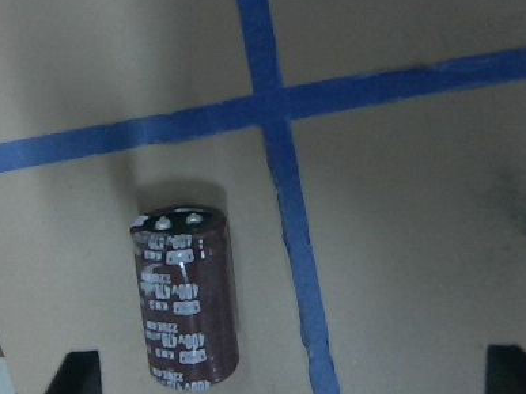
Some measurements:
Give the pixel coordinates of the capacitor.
x=185, y=295
